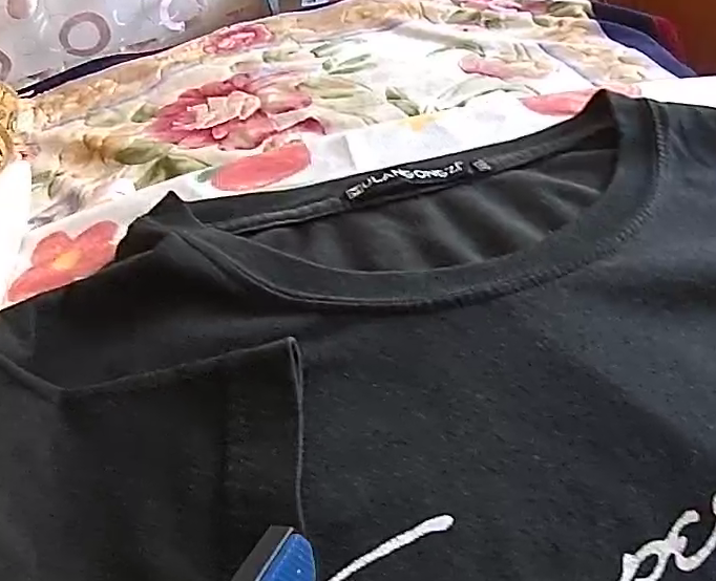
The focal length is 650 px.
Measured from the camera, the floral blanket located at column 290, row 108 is 92 centimeters away.
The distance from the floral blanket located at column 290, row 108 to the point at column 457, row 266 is 77 centimeters.
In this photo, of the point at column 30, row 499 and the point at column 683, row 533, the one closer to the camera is the point at column 683, row 533.
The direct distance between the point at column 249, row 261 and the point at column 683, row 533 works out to 16 centimeters.
